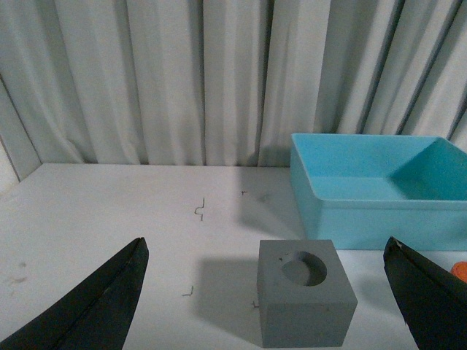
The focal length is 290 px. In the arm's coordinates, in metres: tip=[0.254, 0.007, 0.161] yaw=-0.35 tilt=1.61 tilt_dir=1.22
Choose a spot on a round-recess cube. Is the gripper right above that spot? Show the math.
Round-recess cube: pixel (305, 292)
Where the gripper would land: below the image
Offset right in the image: about 0.070 m
Offset up in the image: about 0.126 m
Image right, in the arm's axes = (cos(yaw), sin(yaw)) = (cos(-0.35), sin(-0.35)) = (0.939, -0.343)
Image up, in the arm's axes = (-sin(yaw), cos(yaw)) = (0.343, 0.939)
Move = offset right * image right + offset up * image up = 0.070 * (0.939, -0.343) + 0.126 * (0.343, 0.939) = (0.109, 0.094) m
Goal = tip + move = (0.254, 0.007) + (0.109, 0.094) = (0.363, 0.101) m
Length of the move = sqrt(0.109^2 + 0.094^2) = 0.144 m
Lined up (within 0.02 m)? 0.144 >= 0.02, so no
